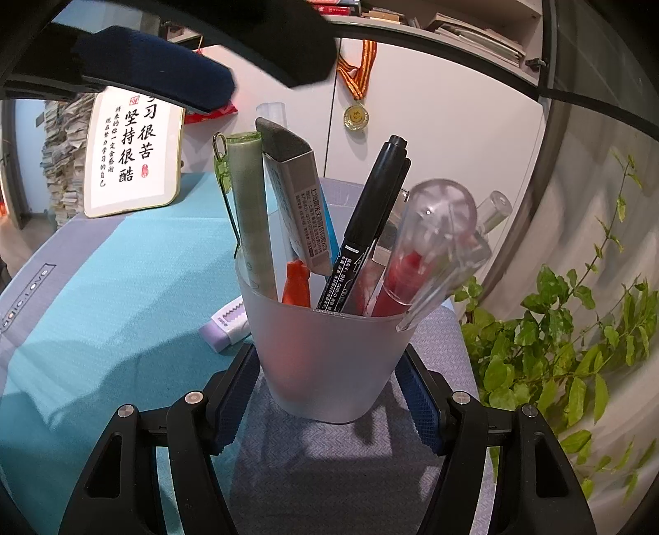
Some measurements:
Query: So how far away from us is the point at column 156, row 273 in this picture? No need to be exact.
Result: 20 centimeters.
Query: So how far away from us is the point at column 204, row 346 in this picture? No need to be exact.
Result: 16 centimeters.
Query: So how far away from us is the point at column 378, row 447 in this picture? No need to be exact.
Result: 12 centimeters.
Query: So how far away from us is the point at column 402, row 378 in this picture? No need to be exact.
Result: 10 centimeters.
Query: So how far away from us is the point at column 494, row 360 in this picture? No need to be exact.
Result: 26 centimeters.
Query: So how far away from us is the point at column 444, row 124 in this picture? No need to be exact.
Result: 45 centimeters.
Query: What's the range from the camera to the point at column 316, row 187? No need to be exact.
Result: 7 centimeters.
